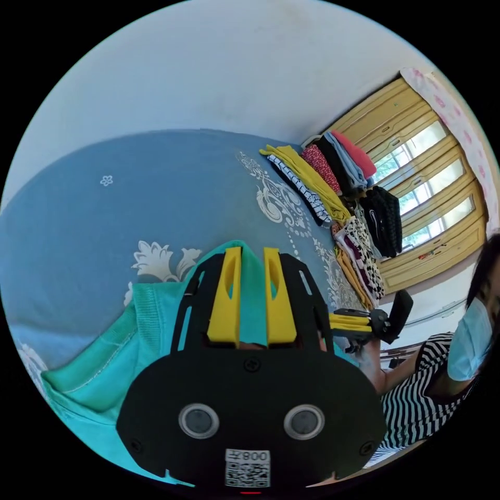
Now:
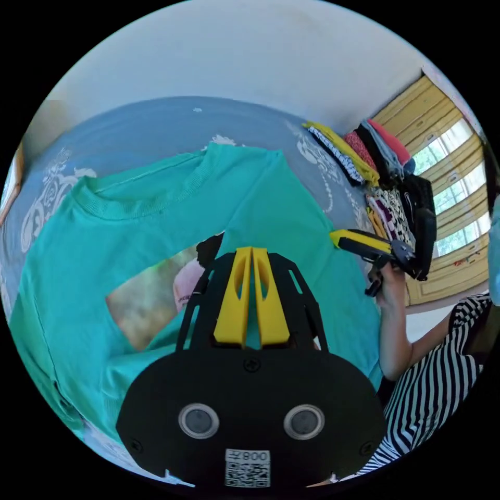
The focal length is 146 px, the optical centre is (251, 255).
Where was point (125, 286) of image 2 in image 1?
out of view
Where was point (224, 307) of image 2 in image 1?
moved
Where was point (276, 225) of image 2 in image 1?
hidden
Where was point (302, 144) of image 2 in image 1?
[263, 191]
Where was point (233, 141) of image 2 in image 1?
[163, 249]
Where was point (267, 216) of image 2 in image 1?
hidden
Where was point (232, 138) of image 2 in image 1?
[160, 239]
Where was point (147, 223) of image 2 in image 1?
out of view
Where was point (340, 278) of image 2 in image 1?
hidden
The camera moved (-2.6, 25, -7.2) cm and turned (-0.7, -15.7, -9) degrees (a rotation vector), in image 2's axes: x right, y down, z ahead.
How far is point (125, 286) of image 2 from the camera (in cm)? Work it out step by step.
Same point in image 1: out of view, so can't triangulate
Estimated depth ≈ 13.9 cm
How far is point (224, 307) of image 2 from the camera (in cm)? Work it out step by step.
Same point in image 1: it moved, so can't triangulate
Estimated depth ≈ 7.5 cm
